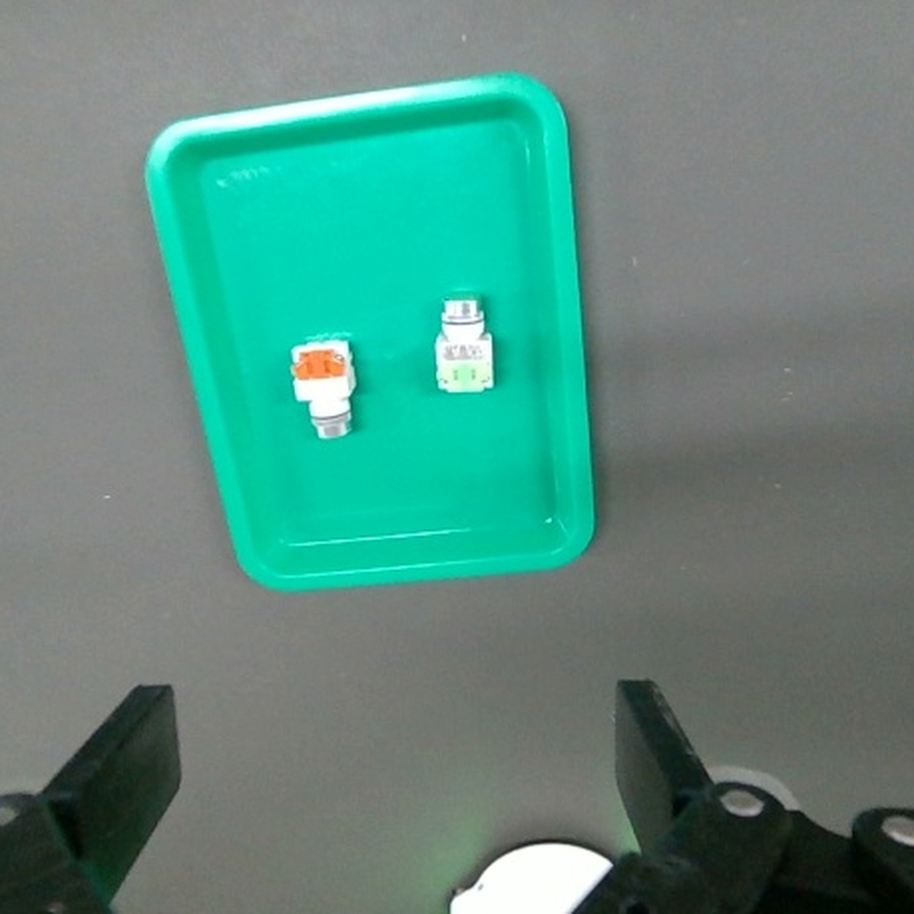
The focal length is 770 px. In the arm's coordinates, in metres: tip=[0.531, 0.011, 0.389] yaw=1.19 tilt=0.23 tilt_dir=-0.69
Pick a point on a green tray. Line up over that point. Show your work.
Green tray: pixel (329, 218)
Spot straight below the gripper: (470, 367)
Offset right in the image ≈ -0.093 m
Offset up in the image ≈ 0.097 m
Image right, in the arm's axes = (cos(yaw), sin(yaw)) = (cos(1.19), sin(1.19)) = (0.372, 0.928)
Image up, in the arm's axes = (-sin(yaw), cos(yaw)) = (-0.928, 0.372)
Move = offset right × image right + offset up × image up = -0.093 × (0.372, 0.928) + 0.097 × (-0.928, 0.372) = (-0.125, -0.050) m
New position = tip + move = (0.531, 0.011) + (-0.125, -0.050) = (0.406, -0.039) m
Distance to move = √((-0.125)² + (-0.050)²) = 0.135 m
Lined up before the move (within 0.02 m)? 0.135 ≥ 0.02, so no
